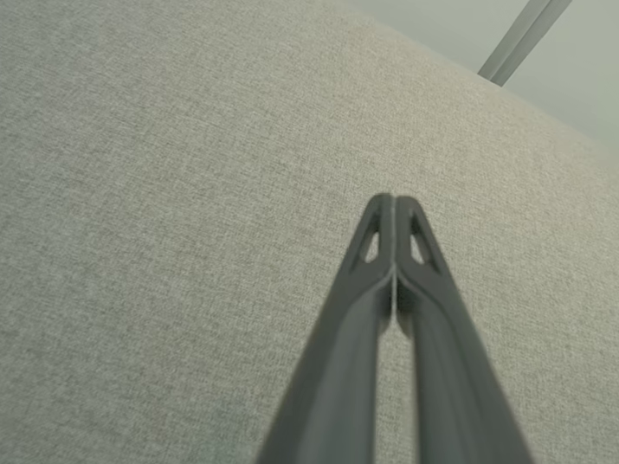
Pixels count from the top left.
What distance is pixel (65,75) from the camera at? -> 21.9 cm
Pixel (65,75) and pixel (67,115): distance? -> 2.8 cm
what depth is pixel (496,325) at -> 22.1 cm
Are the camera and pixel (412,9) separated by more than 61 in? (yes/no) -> no
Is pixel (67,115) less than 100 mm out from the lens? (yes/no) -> no
